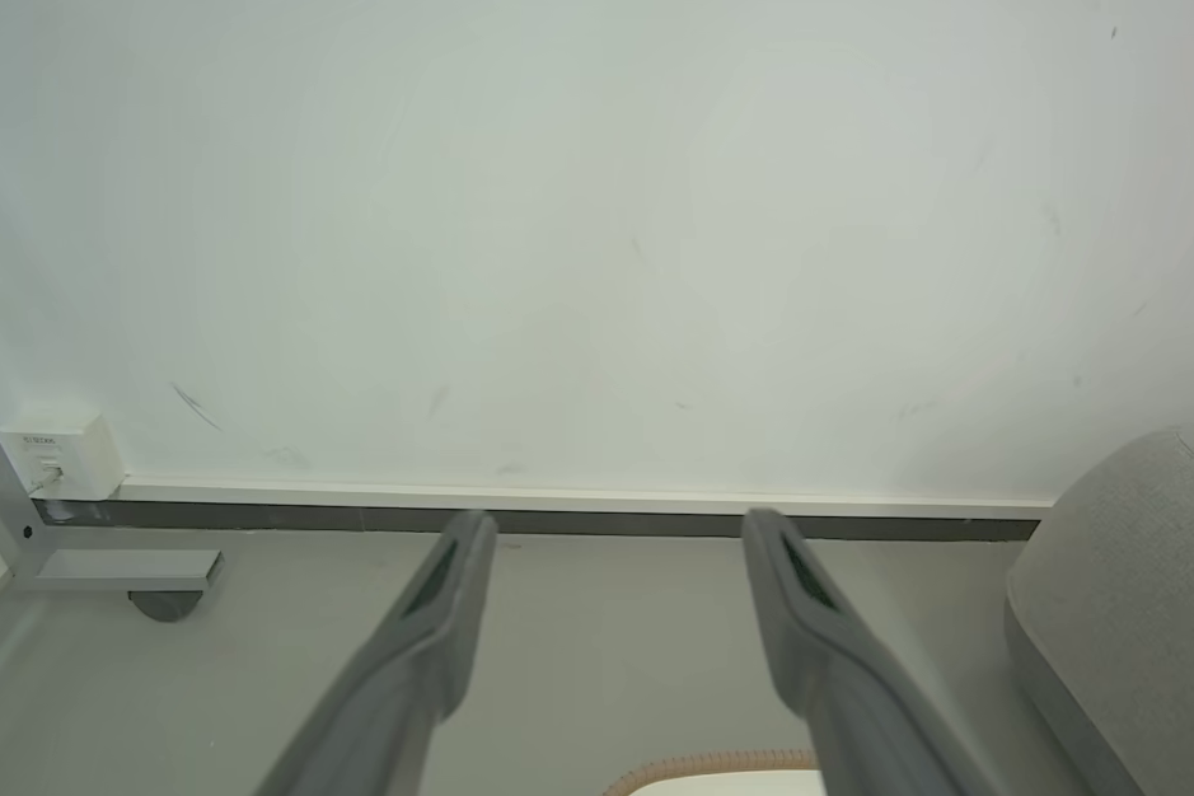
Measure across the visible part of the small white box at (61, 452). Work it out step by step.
Real size ≈ 10.8 cm
Endpoints: (42, 407), (82, 499)
Size in pixels = sqrt((82 - 42)^2 + (499 - 407)^2) = 100 px
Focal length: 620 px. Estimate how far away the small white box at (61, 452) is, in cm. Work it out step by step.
Distance from the camera = focal length * real size / size in pixels = 620 * 10.8 / 100 = 67.0 cm
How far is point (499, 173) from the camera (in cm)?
57.2
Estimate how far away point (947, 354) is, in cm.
71.8
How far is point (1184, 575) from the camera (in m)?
0.462
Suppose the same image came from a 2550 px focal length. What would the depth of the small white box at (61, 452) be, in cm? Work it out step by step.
Distance from the camera = focal length * real size / size in pixels = 2550 * 10.8 / 100 = 275.4 cm
